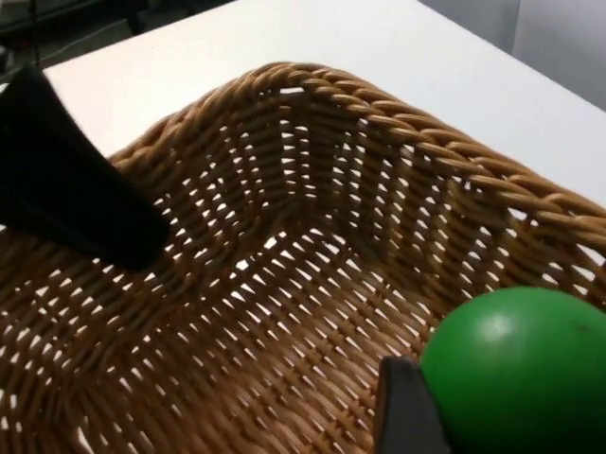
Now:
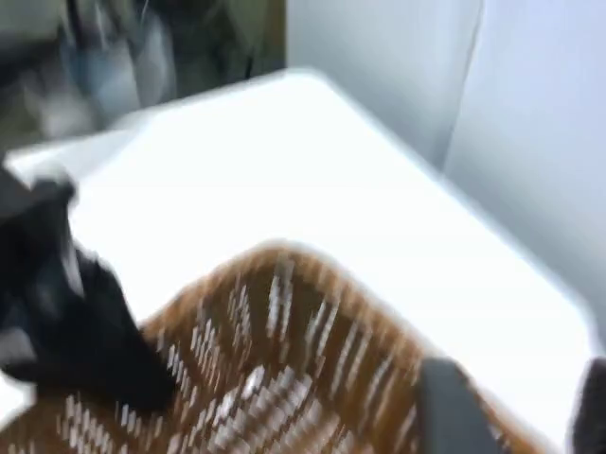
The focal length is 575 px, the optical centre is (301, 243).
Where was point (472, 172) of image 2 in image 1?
[563, 23]
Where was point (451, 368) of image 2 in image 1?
on the gripper
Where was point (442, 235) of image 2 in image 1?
[527, 98]
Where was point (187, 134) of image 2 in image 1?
[225, 18]
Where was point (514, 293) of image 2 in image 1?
out of view
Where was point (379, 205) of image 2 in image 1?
[448, 71]
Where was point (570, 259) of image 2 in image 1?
out of view
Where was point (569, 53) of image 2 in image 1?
out of view
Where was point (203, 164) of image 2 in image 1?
[242, 46]
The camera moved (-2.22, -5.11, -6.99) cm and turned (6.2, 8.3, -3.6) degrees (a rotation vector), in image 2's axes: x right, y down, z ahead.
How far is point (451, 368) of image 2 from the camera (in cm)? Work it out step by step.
Match in image 1: it moves with the camera, so can't triangulate
Estimated depth ≈ 11.1 cm
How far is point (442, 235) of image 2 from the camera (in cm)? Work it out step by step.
Match in image 1: (527, 98)
Lens distortion: small
With the camera's turn undone = (527, 98) rotated by (-6.2, -8.3, 3.6) degrees = (438, 179)
Shift in y = 179 - 235 = -56 px
Pixels from centre = 179 - 243 = -64 px
Depth = (focal length × move down - pixels from centre × move ahead) / shift = (575 × (-5.11) - (-64) × (-6.99)) / (-56) = (-2938.25 - 447.36) / (-56) = -3385.61 / (-56) = 60.5 cm
